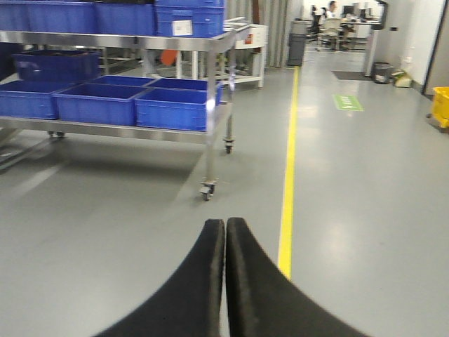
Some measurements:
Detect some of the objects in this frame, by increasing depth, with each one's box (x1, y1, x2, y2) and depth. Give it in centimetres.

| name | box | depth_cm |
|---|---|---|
| blue plastic bin | [156, 6, 224, 38] | 188.3 |
| blue plastic bin | [28, 1, 98, 34] | 190.5 |
| blue plastic bin | [95, 2, 156, 36] | 191.2 |
| blue plastic bin | [0, 0, 31, 31] | 195.4 |
| blue plastic bin | [135, 88, 207, 131] | 198.7 |
| blue plastic bin | [55, 84, 148, 126] | 204.8 |
| blue plastic bin | [0, 81, 70, 119] | 209.8 |
| metal shelf cart | [0, 24, 250, 201] | 213.8 |
| blue plastic bin | [13, 50, 100, 83] | 237.0 |
| blue plastic bin | [147, 78, 223, 105] | 252.7 |
| blue plastic bin | [91, 76, 155, 86] | 258.3 |

